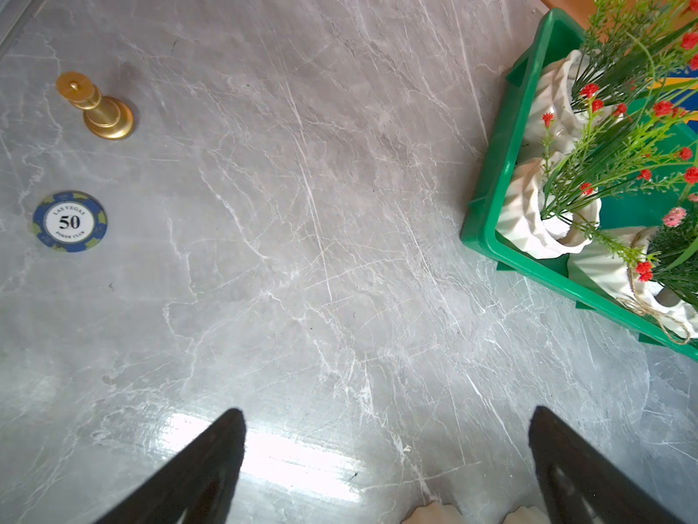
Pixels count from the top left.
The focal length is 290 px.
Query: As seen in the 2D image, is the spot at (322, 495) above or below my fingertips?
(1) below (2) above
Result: 1
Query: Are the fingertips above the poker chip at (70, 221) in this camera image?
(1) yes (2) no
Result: 2
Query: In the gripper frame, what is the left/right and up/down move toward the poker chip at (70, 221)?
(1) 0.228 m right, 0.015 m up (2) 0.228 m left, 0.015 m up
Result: 2
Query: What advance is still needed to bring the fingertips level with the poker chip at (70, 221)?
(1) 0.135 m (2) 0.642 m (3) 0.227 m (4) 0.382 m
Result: 1
